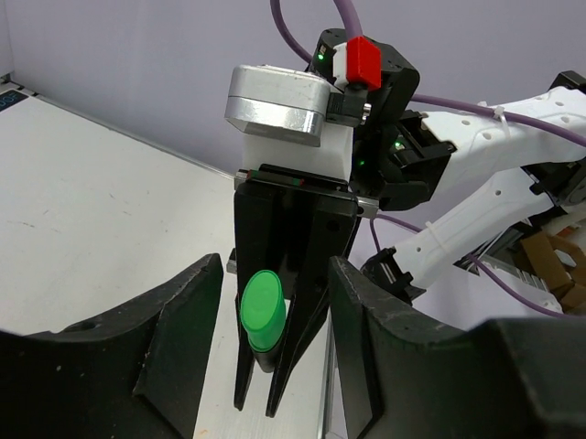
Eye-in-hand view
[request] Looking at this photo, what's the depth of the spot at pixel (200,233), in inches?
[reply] 24.1 in
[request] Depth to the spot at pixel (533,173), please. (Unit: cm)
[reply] 40.9 cm
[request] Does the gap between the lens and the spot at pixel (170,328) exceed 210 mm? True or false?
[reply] false
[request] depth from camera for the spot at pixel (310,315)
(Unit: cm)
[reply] 19.3 cm
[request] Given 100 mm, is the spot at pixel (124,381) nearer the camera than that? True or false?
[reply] true
